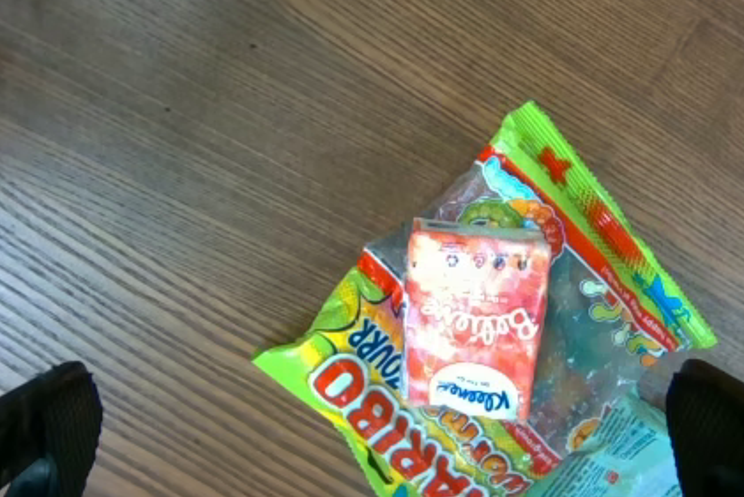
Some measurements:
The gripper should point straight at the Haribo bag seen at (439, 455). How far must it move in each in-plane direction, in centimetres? 2.3 centimetres to the right, 14.1 centimetres down.
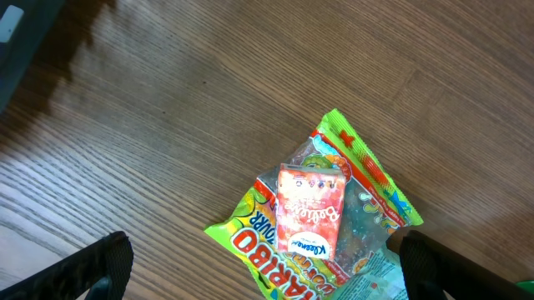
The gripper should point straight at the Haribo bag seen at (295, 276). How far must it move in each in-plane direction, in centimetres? 2.6 centimetres to the right, 14.2 centimetres down.
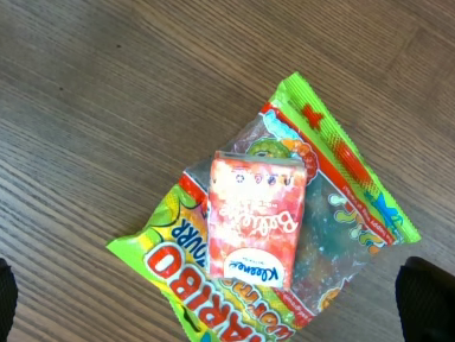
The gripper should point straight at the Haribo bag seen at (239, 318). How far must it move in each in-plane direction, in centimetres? 2.1 centimetres to the right, 13.9 centimetres down.
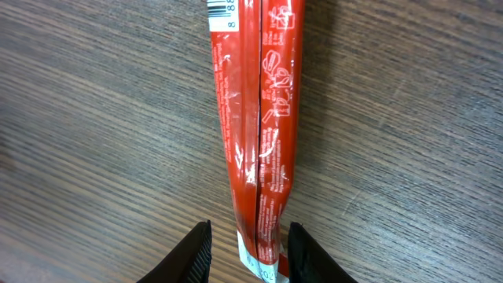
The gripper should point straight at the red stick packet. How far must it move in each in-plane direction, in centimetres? 0.2 centimetres to the right, 7.1 centimetres up.
